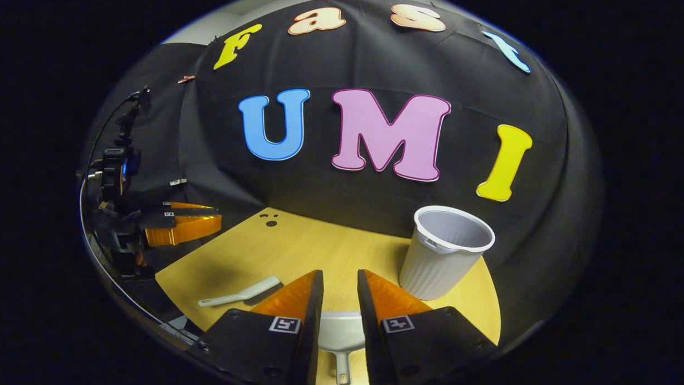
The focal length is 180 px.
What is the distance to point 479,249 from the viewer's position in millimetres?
248

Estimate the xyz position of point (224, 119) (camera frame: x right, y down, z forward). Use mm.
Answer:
(-482, -345, 554)

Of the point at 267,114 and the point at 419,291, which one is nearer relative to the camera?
the point at 419,291

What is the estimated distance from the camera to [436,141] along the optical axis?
0.427 meters

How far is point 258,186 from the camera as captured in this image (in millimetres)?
702

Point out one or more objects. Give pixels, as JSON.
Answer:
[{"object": "dustpan", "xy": [341, 333]}, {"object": "small broom", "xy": [259, 287]}, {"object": "pale wooden desk", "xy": [294, 253]}, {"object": "ribbed garbage bin", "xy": [443, 253]}]

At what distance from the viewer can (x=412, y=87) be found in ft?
1.193

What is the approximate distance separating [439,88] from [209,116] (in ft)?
2.820

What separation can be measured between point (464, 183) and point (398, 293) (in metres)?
0.503

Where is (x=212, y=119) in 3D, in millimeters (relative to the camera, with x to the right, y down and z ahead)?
(-564, -368, 551)

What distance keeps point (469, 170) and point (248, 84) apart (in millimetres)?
839

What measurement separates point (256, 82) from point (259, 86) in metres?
0.031

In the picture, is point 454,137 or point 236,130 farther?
point 236,130

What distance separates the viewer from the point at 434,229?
44.9 cm

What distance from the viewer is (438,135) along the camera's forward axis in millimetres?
415

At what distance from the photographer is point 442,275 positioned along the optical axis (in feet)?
1.003

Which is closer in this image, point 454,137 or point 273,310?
point 273,310

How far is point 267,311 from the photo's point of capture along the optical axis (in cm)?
8.5
